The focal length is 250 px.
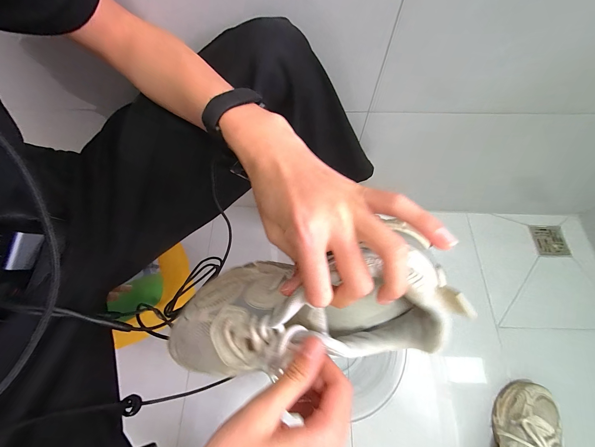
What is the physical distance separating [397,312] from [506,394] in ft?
2.106

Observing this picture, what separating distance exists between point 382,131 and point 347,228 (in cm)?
43.7

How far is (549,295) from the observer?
0.743 m

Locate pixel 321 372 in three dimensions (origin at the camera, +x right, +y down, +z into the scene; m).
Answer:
(0.020, 0.122, 0.207)

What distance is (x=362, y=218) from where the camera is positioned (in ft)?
0.557

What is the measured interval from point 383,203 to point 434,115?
0.407m

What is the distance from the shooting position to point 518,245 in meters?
0.803

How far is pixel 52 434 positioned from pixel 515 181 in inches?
47.98

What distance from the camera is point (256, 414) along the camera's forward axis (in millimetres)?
165

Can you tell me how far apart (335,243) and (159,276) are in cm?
48.7

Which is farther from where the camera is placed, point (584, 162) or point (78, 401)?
point (584, 162)

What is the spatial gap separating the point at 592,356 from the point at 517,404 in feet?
0.985

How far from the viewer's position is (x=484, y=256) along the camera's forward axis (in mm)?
790

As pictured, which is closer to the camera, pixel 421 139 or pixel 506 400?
pixel 421 139

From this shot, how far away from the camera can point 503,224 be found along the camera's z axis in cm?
82.5

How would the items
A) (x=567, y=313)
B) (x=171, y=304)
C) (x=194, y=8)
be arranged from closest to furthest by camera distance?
(x=194, y=8), (x=171, y=304), (x=567, y=313)

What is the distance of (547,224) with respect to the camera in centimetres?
82.6

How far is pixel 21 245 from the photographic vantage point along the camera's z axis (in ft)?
0.995

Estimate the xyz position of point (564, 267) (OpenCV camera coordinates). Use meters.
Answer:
(0.815, 0.135, 0.775)

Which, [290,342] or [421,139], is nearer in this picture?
[290,342]

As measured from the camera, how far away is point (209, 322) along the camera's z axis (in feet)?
0.801

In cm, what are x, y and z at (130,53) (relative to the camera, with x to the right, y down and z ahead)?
(-17.3, -17.6, 26.4)

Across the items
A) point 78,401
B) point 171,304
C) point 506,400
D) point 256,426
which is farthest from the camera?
point 506,400
